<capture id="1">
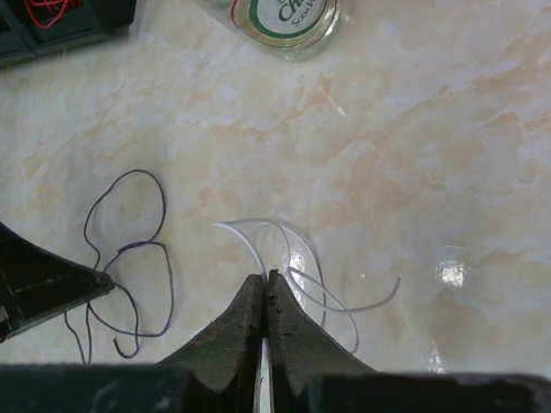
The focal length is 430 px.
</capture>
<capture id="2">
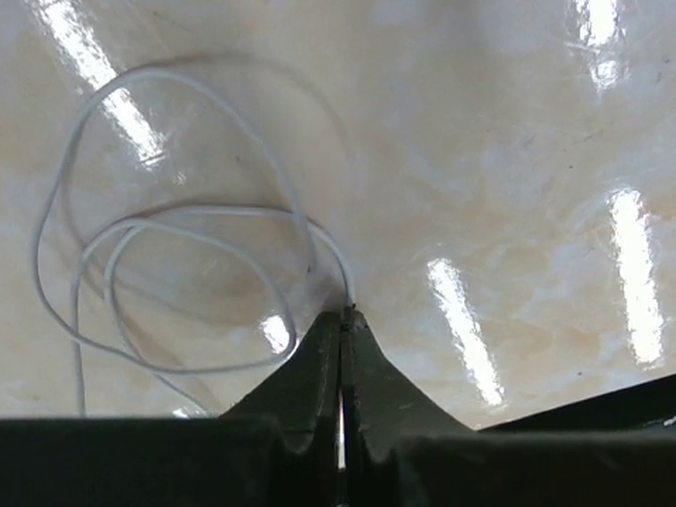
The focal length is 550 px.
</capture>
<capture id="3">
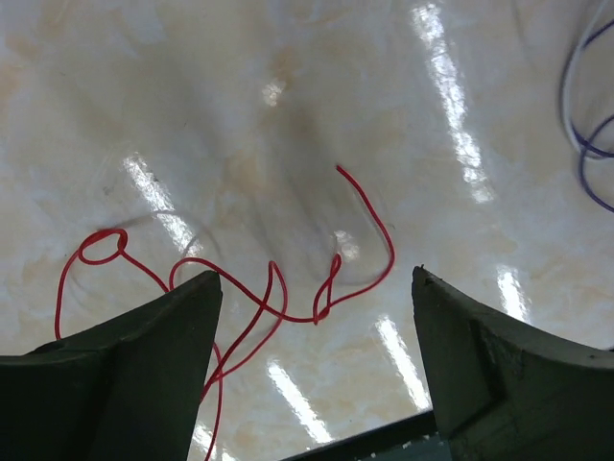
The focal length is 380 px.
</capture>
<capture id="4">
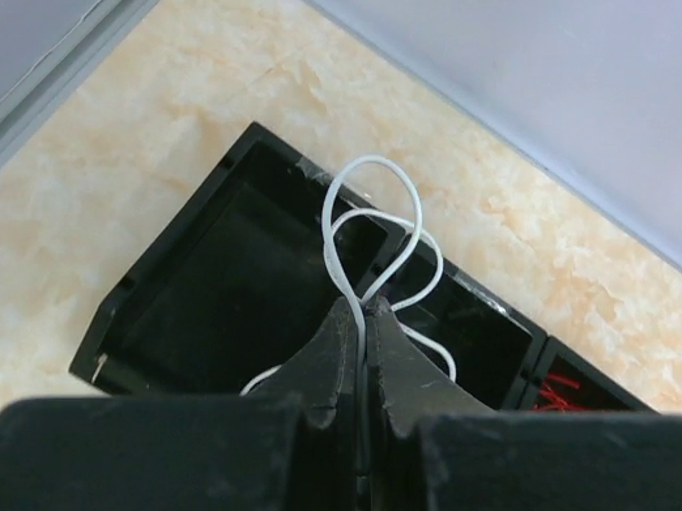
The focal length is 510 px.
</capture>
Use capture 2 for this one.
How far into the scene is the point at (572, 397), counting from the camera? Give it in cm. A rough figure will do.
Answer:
17cm
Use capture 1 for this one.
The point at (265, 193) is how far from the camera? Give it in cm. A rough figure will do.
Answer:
29cm
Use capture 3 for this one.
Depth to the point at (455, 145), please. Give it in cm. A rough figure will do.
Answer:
16cm
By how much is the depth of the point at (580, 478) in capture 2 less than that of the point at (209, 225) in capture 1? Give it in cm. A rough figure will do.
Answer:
28cm
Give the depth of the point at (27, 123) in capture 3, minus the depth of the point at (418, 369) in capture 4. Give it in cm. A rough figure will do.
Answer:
6cm
